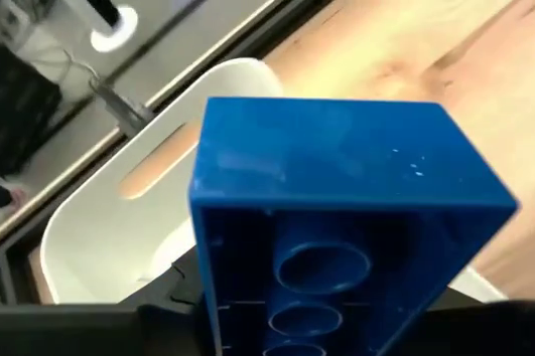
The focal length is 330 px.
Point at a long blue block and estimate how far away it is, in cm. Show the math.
Position in the image: (342, 191)
Opposite edges: (194, 229), (498, 229)
Size in the image = 498 - 194 = 304 px
Actual size ~ 3.9 cm
Depth = focal length * actual size / size in the image = 330 * 3.9 / 304 = 4.2 cm
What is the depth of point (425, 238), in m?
0.05
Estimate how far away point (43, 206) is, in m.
0.26
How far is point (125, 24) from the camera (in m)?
1.76
